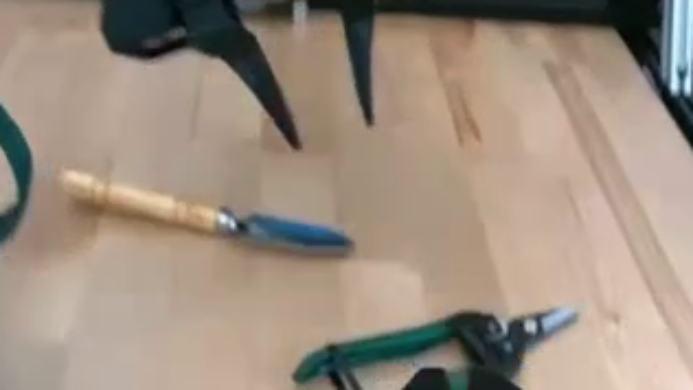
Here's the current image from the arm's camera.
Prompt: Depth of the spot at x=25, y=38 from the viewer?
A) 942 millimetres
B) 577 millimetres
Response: B

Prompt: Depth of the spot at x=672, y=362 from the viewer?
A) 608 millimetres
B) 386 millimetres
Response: B

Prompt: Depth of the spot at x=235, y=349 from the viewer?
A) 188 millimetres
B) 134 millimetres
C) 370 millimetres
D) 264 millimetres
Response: C

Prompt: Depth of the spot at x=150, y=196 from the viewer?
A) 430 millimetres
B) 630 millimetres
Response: A

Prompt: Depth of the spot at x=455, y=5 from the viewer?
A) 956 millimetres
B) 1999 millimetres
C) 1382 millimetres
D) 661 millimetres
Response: D

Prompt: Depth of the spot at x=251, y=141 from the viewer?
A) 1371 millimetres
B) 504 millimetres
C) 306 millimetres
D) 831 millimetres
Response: B

